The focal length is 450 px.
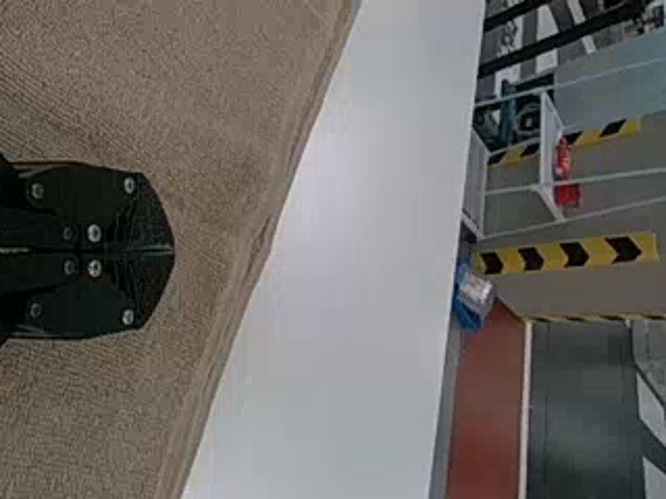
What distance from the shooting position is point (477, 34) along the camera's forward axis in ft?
1.932

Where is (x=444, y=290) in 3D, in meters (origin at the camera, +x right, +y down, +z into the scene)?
(0.107, 0.039, 0.438)

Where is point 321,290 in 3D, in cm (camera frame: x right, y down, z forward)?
(-0.8, 2.8, 31.4)

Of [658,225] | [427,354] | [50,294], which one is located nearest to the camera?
[50,294]

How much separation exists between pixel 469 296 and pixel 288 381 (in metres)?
1.933

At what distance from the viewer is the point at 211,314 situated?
0.246m

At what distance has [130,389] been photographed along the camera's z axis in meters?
0.212

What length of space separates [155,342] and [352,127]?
0.756 ft

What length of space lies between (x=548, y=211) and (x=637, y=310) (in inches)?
29.94

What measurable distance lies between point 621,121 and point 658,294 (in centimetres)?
84.1

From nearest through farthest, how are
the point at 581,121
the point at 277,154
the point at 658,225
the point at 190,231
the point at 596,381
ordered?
the point at 190,231, the point at 277,154, the point at 658,225, the point at 581,121, the point at 596,381

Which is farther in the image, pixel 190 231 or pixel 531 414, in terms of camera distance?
pixel 531 414

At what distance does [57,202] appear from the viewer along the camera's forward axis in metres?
0.146

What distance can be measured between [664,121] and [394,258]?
2263 millimetres

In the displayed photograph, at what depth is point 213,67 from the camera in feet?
0.873

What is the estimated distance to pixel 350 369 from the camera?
0.324m

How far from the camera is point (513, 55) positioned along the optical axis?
2.121 metres

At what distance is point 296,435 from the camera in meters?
0.279

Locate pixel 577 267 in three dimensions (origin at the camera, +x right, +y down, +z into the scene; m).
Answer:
(1.107, 0.080, 2.059)

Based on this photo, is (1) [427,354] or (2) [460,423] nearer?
(1) [427,354]

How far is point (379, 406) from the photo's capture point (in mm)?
342

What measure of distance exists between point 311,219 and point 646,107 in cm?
242.4

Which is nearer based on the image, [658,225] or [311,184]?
[311,184]
